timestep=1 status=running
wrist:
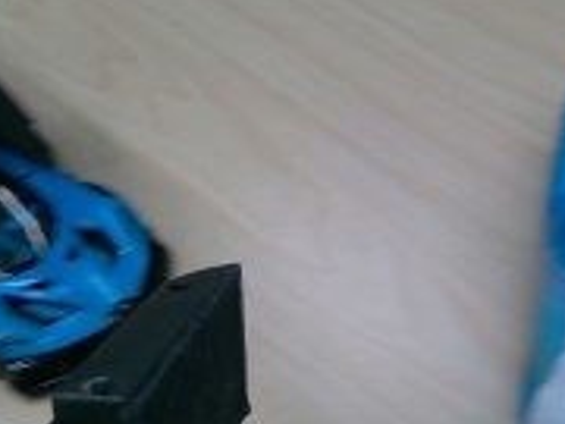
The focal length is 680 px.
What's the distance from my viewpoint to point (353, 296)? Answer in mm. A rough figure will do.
234 millimetres
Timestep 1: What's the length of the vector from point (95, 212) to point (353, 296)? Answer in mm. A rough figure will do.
89 millimetres
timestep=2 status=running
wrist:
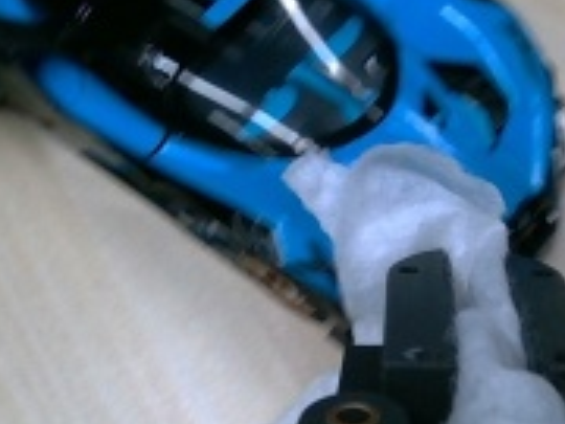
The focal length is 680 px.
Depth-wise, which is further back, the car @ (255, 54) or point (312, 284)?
the car @ (255, 54)
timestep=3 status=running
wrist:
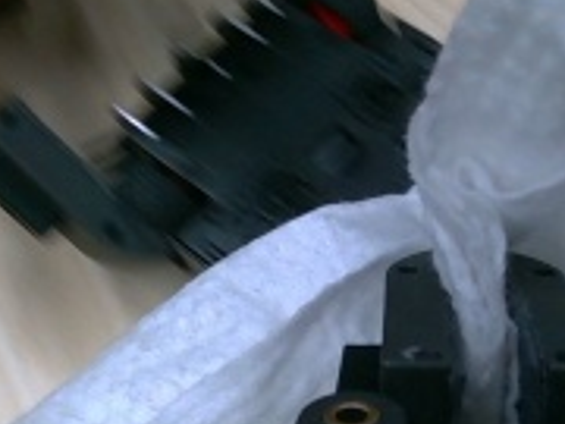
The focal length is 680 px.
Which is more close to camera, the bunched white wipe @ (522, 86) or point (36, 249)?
the bunched white wipe @ (522, 86)
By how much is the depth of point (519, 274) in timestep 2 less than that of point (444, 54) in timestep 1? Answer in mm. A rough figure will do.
243 millimetres
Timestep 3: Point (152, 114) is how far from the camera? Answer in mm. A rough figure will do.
155 millimetres
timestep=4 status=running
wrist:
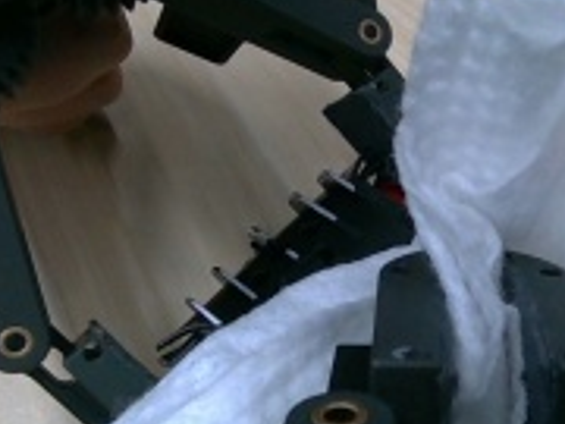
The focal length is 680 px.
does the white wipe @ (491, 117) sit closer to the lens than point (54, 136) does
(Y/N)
Y
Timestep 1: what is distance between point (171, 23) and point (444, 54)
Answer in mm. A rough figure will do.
136 millimetres
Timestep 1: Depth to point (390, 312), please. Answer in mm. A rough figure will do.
227 millimetres
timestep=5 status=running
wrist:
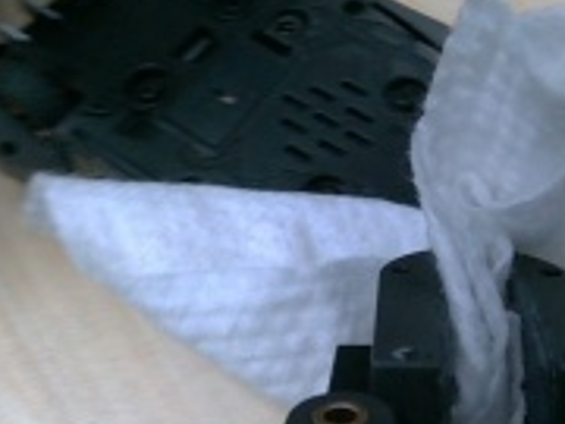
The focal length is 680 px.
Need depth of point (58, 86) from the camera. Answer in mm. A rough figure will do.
154 millimetres
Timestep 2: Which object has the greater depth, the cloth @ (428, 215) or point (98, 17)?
point (98, 17)
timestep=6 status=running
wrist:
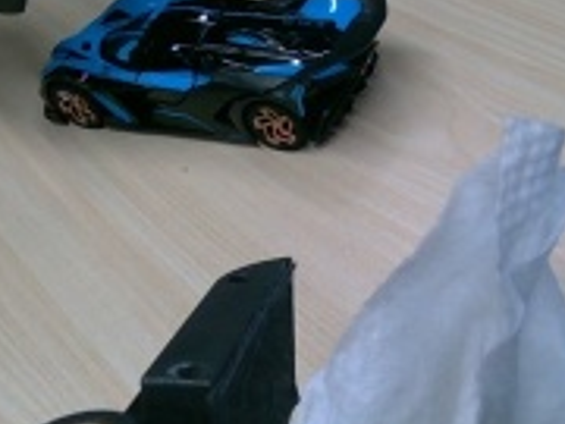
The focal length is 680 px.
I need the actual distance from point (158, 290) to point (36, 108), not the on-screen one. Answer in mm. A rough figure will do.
133 millimetres
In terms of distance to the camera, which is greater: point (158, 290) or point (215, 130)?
point (215, 130)
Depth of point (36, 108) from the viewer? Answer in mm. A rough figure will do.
319 millimetres
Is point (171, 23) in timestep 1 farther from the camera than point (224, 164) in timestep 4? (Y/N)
Y
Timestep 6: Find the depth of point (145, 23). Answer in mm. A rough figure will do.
296 millimetres
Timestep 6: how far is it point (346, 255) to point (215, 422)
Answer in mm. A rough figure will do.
147 millimetres
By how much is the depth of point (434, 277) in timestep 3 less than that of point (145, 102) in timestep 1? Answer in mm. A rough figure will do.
225 millimetres
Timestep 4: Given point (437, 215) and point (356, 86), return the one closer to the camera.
point (437, 215)
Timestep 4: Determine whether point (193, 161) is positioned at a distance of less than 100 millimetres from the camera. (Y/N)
N
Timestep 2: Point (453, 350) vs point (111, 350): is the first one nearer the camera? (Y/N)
Y
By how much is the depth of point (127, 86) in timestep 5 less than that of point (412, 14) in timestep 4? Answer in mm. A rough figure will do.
83 millimetres
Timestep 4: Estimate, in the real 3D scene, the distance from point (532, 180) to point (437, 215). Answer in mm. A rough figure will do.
14 millimetres
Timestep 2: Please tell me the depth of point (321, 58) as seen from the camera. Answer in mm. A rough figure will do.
128 millimetres
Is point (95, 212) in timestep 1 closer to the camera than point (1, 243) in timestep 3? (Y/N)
N
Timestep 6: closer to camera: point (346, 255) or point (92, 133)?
point (346, 255)
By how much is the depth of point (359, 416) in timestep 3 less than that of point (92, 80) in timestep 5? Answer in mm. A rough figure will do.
86 millimetres
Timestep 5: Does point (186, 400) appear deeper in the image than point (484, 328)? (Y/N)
Y
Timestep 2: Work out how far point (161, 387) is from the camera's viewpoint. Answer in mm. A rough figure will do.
130 millimetres
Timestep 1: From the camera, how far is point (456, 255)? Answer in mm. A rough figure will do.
243 millimetres
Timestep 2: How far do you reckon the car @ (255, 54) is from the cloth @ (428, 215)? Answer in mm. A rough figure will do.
54 millimetres
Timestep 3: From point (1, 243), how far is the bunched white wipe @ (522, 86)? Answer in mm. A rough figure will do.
131 millimetres
